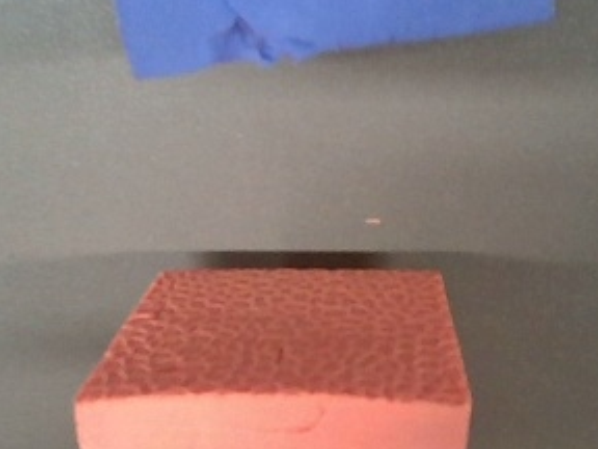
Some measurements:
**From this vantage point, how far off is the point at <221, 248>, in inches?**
7.4 in

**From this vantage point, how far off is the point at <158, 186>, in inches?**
7.3 in

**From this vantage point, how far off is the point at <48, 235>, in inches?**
7.5 in

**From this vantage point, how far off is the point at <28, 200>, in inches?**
7.4 in

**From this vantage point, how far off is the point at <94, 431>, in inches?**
4.8 in

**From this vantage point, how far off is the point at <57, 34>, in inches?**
6.9 in

